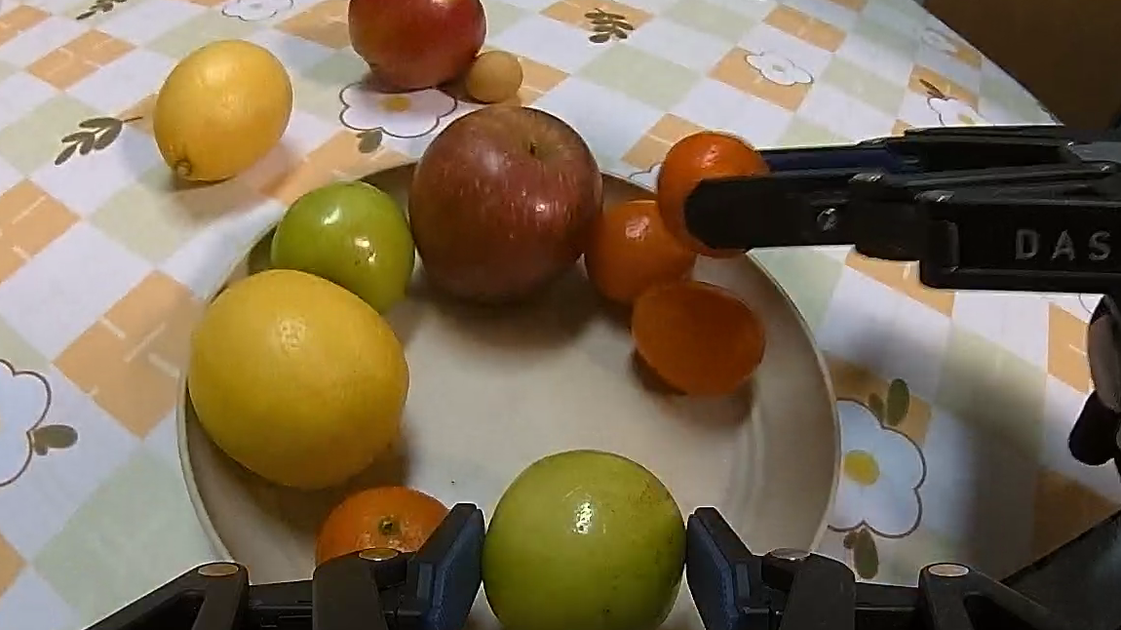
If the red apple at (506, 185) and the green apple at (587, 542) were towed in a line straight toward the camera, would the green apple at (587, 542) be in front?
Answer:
yes
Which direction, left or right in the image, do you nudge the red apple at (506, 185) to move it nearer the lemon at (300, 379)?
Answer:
left
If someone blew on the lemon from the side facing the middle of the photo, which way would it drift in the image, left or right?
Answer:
left
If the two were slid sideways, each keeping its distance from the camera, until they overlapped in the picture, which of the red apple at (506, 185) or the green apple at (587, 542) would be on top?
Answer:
the green apple
